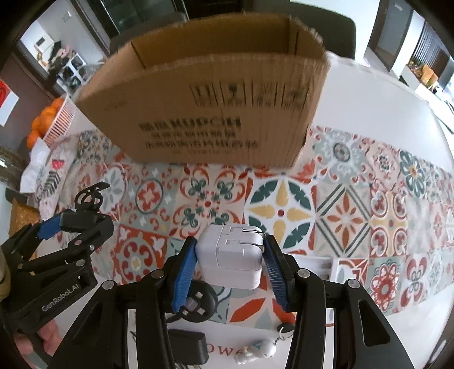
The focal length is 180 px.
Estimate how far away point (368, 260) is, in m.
0.167
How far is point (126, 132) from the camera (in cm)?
16.3
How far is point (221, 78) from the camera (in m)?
0.095
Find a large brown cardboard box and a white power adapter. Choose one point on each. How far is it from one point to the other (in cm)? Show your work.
Large brown cardboard box: at (229, 88), depth ≈ 10.4 cm
White power adapter: at (229, 251), depth ≈ 9.4 cm
Offset across the image ≈ 10.4 cm
Depth offset = 10.4 - 9.4 = 1.0 cm
Distance = √(offset across the image² + depth offset²) = √(10.4² + 1.0²) = 10.4 cm
